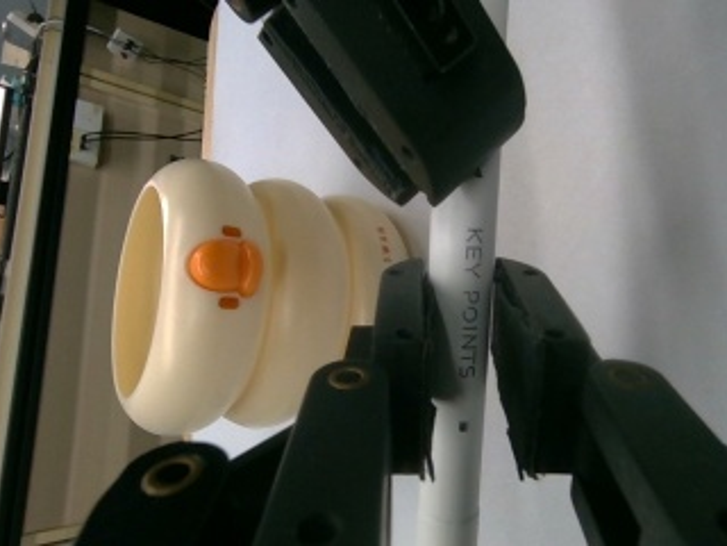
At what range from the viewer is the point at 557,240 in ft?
0.51

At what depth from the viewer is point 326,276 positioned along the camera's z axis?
0.18 metres

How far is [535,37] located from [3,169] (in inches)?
66.64

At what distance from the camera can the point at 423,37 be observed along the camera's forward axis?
0.07 meters

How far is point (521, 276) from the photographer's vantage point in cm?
8.9

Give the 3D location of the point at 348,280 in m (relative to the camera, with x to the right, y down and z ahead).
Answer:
(-0.005, 0.003, 0.186)

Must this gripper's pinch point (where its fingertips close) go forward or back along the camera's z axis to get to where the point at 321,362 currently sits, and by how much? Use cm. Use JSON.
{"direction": "forward", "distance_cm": 6.8}

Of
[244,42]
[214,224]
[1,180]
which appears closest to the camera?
[214,224]

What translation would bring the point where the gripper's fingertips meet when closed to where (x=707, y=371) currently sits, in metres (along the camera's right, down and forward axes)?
(0.066, 0.017, 0.004)

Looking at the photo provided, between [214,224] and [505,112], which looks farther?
[214,224]

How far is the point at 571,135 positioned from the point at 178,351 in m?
0.14

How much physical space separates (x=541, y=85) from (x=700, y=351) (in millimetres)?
102

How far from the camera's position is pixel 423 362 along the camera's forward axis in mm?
74

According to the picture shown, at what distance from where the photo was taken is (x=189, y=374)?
0.16 m

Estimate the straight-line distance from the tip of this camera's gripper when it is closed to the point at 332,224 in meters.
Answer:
0.09

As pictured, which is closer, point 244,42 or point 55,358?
point 244,42

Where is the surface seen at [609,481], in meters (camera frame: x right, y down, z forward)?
(0.034, 0.029, 0.065)

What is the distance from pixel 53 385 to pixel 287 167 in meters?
1.23

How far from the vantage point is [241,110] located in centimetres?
42.0

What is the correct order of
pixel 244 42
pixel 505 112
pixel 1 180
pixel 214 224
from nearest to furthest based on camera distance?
1. pixel 505 112
2. pixel 214 224
3. pixel 244 42
4. pixel 1 180

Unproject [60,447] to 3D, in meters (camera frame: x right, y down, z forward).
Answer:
(-0.727, 0.419, 1.254)

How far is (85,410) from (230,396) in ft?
4.42

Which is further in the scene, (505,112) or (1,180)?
(1,180)

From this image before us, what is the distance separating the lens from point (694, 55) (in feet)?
0.41

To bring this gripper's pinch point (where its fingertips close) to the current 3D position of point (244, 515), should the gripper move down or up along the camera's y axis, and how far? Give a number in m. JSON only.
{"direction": "down", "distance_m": 0.023}

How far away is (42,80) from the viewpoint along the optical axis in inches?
49.00

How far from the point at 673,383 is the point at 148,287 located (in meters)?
0.21
